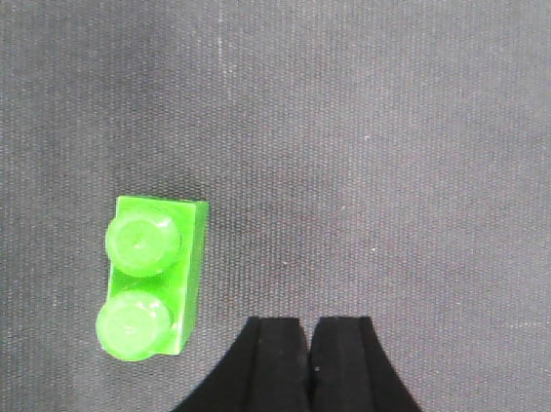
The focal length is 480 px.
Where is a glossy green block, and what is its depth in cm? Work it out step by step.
Location: (154, 236)
Endpoints: (142, 358), (160, 198)
Size in pixels = √((160 − 142)² + (358 − 198)²) = 161 px
Physical size ≈ 6.2 cm
Distance from the camera = focal length × physical size ÷ size in pixels = 480 × 6.2 ÷ 161 = 18.5 cm
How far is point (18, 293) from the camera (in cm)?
22.6
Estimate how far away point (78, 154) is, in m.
0.225
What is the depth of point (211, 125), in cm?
22.7
